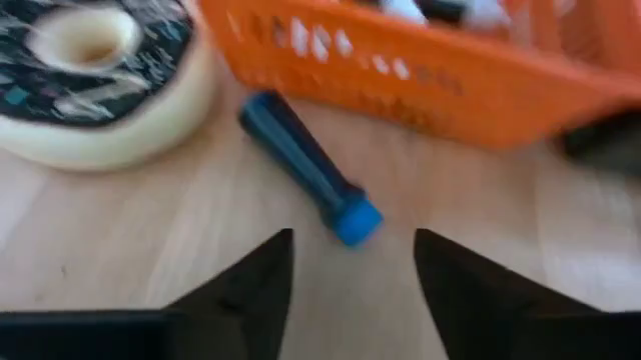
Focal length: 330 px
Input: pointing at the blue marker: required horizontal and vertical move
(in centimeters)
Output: Roughly 1.4 cm left and 2.2 cm up.
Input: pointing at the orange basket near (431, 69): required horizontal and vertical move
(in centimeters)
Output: Roughly 2.4 cm right and 5.4 cm up.
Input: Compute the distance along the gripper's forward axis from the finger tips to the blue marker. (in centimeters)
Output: Roughly 1.0 cm ahead of the tips.
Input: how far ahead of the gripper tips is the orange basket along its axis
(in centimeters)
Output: Close to 1.1 cm.
